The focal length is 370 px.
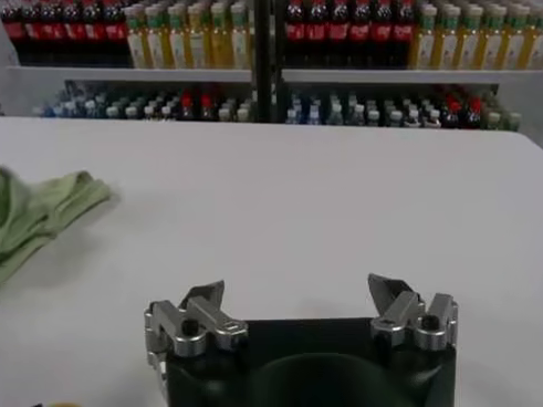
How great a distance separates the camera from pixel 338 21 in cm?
118.6

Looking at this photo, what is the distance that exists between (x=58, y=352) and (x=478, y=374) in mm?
295

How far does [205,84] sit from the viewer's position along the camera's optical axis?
59.31 inches

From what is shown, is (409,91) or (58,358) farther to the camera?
(409,91)

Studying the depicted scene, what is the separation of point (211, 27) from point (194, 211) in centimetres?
103.9

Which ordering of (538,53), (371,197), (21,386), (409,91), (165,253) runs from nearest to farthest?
(21,386) < (165,253) < (371,197) < (538,53) < (409,91)

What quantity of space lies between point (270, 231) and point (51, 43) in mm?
1332

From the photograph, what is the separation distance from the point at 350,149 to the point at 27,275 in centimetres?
41.5

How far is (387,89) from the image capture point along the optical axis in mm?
1463

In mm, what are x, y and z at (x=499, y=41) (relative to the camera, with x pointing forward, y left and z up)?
(1146, -736, 523)

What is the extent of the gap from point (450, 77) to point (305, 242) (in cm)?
110.9

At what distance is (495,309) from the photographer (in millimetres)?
282

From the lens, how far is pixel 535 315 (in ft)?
0.903

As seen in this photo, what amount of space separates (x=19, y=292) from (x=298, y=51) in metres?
1.140

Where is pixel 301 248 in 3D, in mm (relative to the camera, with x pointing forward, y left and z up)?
(354, -29, -43)

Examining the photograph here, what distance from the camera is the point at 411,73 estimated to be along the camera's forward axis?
1.199m

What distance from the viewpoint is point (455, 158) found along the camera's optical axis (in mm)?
501

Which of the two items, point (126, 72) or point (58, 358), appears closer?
point (58, 358)

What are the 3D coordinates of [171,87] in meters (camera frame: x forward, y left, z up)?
(1.562, 0.416, 0.484)

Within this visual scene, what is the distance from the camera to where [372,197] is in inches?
16.82

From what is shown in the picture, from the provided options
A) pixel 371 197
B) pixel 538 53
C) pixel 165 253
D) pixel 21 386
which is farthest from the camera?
pixel 538 53

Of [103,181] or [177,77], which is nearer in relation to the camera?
[103,181]

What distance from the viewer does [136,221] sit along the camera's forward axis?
40.2cm
